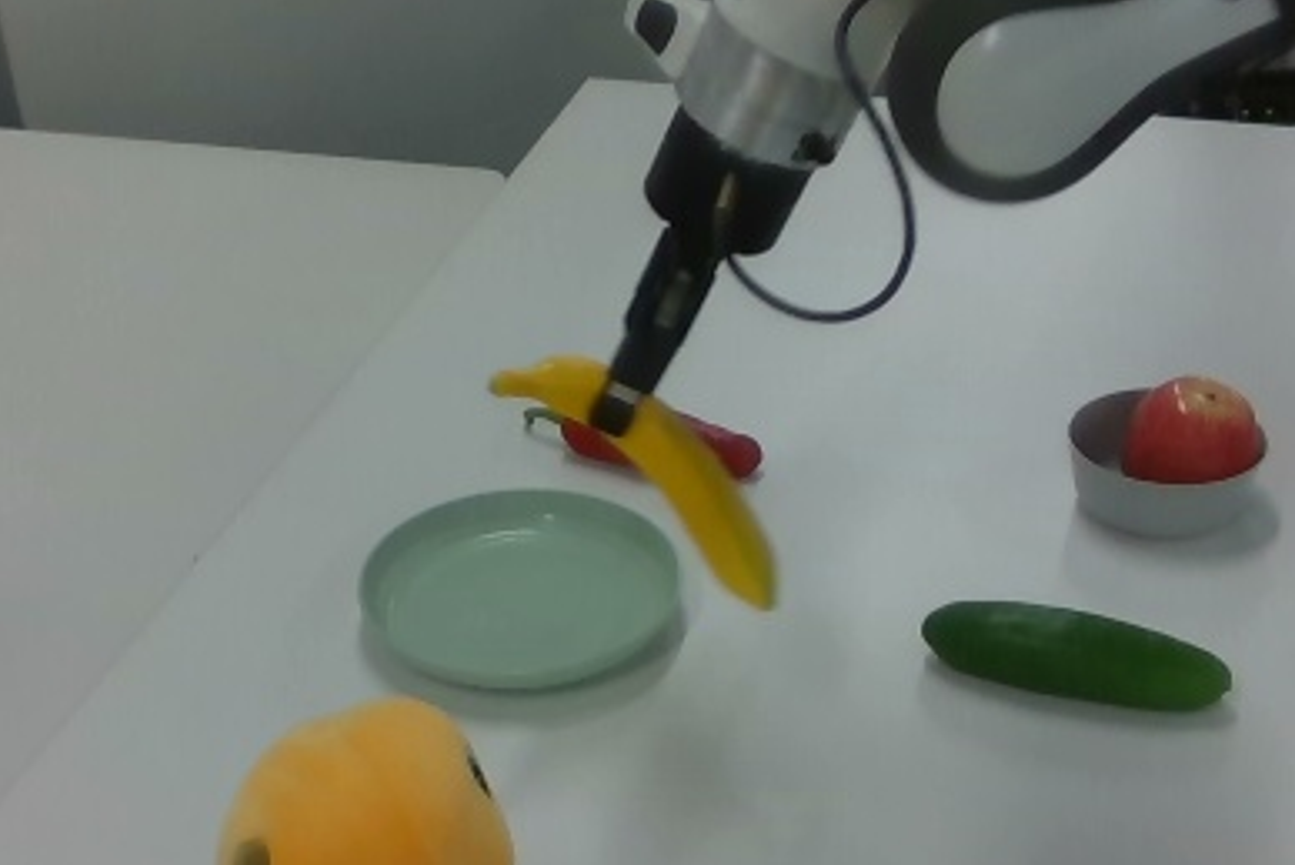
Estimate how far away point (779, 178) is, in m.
0.989
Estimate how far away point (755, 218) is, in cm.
99.8
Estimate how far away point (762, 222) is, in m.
1.001
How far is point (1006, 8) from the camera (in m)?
0.830
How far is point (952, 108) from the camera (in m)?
0.846
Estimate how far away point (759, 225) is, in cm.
100.2
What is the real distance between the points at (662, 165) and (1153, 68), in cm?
25.4
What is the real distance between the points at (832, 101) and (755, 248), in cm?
8.8
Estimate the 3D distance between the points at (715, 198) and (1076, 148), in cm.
19.5
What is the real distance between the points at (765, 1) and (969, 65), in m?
0.131
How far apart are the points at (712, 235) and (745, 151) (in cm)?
4.4
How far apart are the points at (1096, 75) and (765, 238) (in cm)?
21.4
